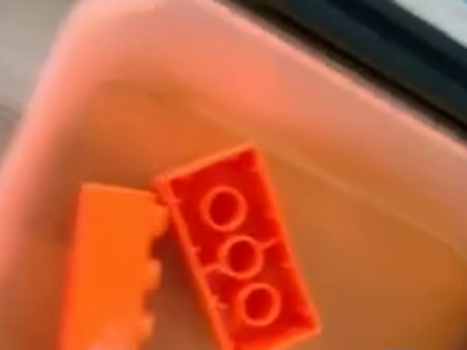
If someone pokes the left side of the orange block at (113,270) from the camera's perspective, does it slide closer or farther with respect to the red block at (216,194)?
Closer.
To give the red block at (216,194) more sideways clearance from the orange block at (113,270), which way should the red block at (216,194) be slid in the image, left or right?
Right.
